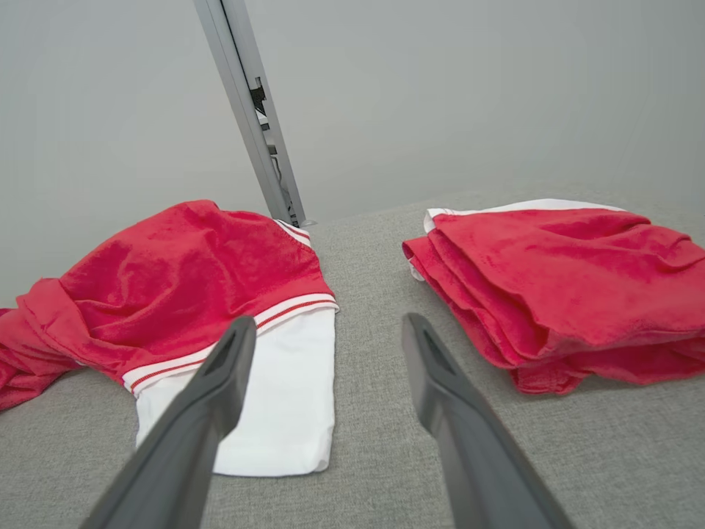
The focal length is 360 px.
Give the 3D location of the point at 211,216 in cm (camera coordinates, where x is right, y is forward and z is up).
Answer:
(-11.3, 28.7, 3.9)

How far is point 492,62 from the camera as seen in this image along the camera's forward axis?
1.985 ft

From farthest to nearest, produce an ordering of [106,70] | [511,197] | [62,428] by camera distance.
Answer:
[106,70]
[511,197]
[62,428]

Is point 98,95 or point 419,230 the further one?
point 98,95

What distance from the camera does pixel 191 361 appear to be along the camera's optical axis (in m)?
0.232

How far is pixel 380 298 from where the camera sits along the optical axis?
0.878 ft

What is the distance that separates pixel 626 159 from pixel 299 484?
0.808 m

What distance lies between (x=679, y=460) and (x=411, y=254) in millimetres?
173

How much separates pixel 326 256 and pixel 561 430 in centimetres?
22.8

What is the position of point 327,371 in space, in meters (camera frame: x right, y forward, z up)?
(-0.015, 0.211, -0.064)

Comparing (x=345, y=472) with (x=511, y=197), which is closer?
(x=345, y=472)

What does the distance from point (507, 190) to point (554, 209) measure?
0.155 meters

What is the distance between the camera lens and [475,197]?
1.357 ft

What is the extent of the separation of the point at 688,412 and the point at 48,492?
0.332 m

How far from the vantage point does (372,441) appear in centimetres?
17.5

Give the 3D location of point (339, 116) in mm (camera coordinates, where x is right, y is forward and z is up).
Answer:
(-24, 632, 249)

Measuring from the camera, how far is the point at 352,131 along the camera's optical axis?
2.116 ft

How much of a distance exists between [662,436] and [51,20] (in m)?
0.803

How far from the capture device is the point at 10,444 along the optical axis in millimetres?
208

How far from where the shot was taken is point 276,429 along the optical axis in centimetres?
18.4

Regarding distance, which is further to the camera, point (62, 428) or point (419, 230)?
point (419, 230)

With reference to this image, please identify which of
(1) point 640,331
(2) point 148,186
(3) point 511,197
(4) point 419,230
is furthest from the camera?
(2) point 148,186

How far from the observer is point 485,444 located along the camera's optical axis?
64mm
